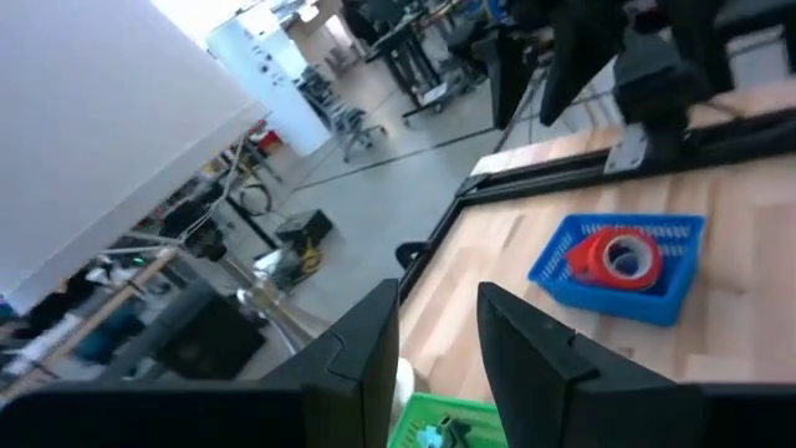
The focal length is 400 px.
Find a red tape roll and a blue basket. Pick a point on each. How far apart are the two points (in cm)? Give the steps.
Red tape roll: at (615, 248), depth ≈ 41.7 cm
Blue basket: at (651, 305), depth ≈ 37.9 cm
Difference across the image ≈ 5.4 cm
Depth difference = 41.7 - 37.9 = 3.8 cm
Distance = √(difference across the image² + depth difference²) = √(5.4² + 3.8²) = 6.6 cm
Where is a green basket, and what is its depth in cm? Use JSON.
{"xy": [429, 408], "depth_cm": 42.6}
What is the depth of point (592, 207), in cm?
60.2
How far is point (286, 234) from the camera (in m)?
2.965
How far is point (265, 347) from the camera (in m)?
2.380
